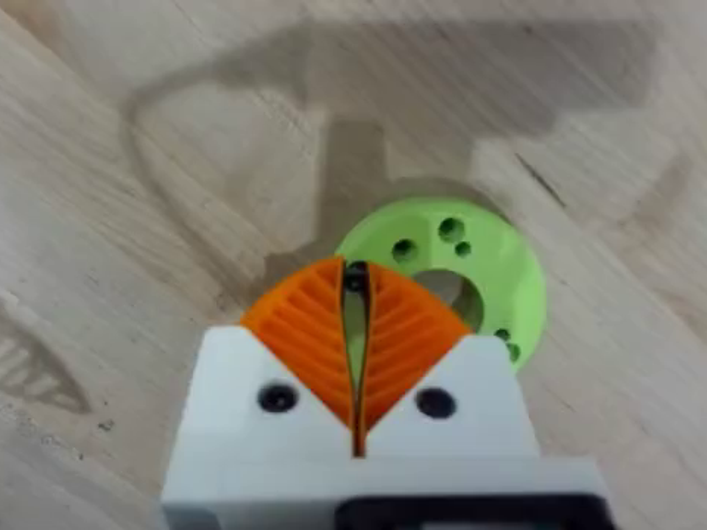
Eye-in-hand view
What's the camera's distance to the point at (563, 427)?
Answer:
25.7cm.
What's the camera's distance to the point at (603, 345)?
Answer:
24.5cm.
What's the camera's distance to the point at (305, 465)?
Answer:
11.2cm.
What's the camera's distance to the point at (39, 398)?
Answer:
24.1cm.
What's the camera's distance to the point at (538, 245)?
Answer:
23.0cm.
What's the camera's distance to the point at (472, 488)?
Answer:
10.8cm.
